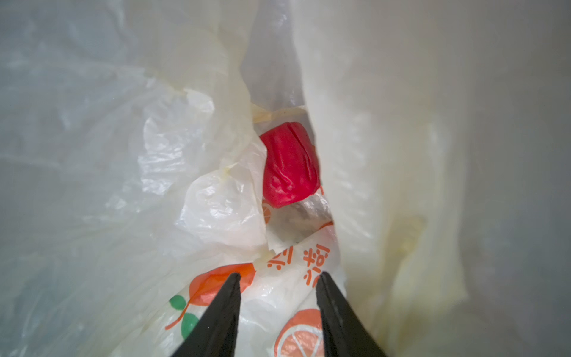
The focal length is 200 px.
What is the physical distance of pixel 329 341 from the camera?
0.084 metres

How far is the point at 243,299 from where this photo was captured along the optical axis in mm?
164

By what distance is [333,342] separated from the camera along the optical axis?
7.9 cm

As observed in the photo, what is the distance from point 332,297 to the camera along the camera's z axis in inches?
2.99

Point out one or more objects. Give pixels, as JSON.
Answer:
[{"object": "red apple", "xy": [289, 164]}]
